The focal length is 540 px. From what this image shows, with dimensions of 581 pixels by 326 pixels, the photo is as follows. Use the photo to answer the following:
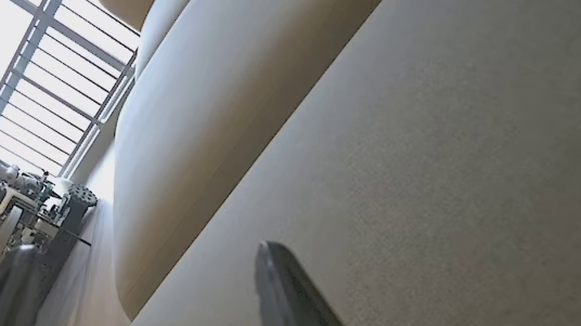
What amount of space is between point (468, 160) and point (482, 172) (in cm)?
1.3

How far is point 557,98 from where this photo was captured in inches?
10.33

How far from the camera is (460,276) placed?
0.800 feet

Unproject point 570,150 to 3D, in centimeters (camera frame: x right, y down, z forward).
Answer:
(10.4, -0.4, 24.2)

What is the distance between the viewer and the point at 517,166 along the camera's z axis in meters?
0.256

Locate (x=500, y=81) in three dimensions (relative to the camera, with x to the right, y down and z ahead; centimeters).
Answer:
(9.6, -3.8, 29.5)

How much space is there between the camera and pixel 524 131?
264 millimetres

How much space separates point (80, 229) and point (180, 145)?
8.395 feet

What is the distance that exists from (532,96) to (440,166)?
0.155ft

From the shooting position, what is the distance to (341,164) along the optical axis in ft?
1.183

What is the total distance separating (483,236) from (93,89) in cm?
414.1

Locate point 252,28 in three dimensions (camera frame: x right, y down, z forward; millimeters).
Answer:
(-63, -210, 879)

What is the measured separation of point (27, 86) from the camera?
3906 mm

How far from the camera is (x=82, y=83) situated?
3983 mm

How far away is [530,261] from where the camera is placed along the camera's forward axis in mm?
226

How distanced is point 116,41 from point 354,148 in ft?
12.850

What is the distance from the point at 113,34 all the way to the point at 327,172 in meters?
3.894

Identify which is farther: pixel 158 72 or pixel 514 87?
pixel 158 72

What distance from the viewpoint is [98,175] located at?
373.5 centimetres
